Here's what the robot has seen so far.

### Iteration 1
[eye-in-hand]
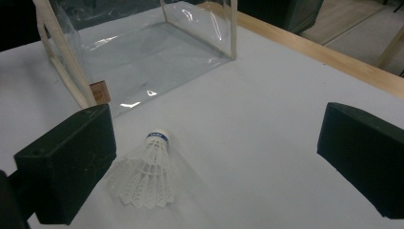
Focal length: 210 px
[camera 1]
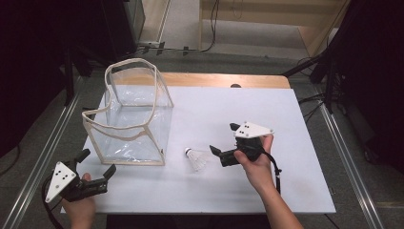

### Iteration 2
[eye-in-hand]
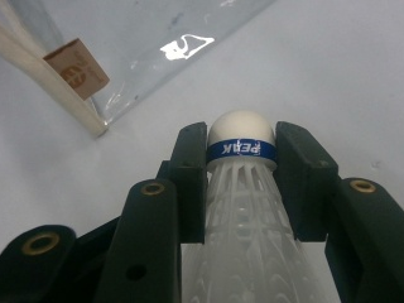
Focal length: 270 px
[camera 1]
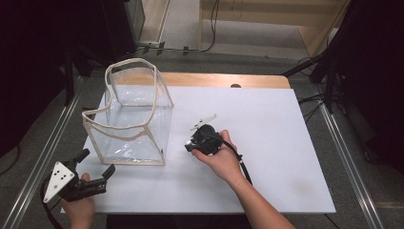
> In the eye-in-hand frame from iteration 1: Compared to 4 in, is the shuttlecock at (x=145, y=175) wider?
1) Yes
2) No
2) No
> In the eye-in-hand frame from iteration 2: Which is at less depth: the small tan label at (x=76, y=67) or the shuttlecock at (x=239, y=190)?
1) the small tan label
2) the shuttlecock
2) the shuttlecock
